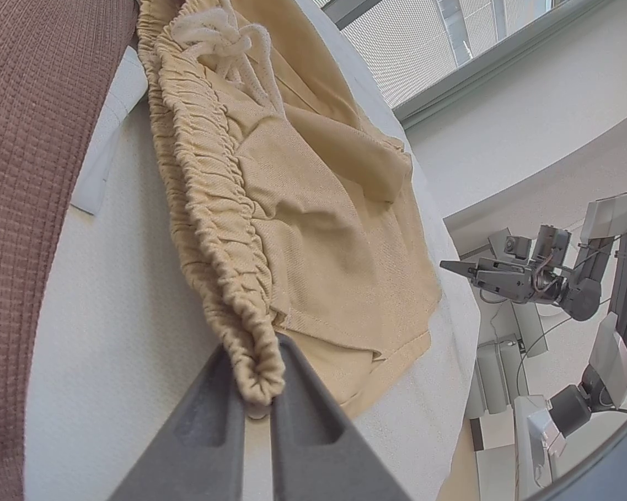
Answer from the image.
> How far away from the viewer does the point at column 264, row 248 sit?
Maybe 0.095 m.
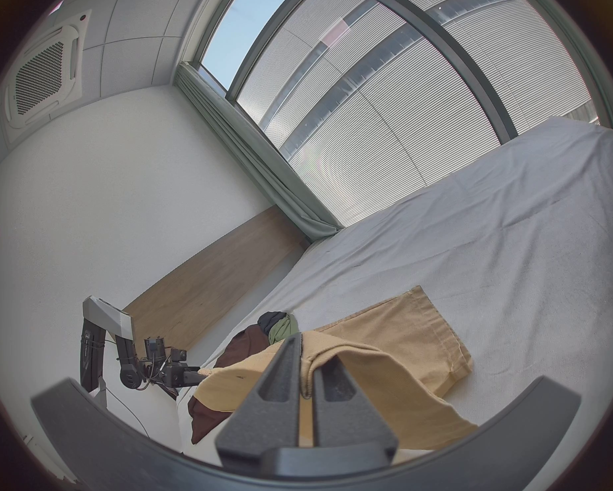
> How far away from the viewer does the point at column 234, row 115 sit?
Maybe 1.147 m.
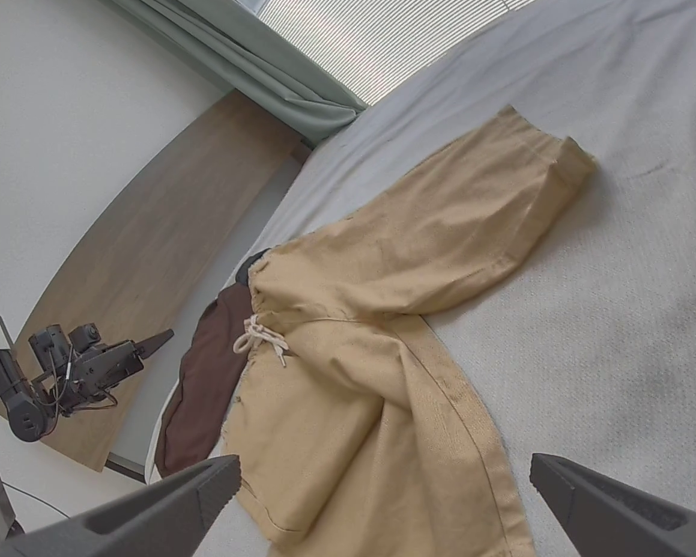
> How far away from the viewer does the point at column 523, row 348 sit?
Maybe 0.158 m.
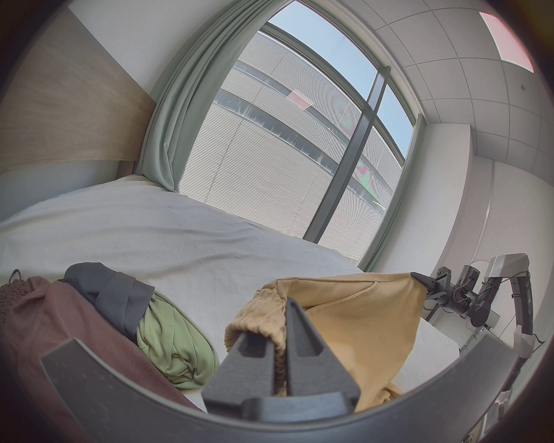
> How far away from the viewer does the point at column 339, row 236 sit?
Maybe 1.635 m.
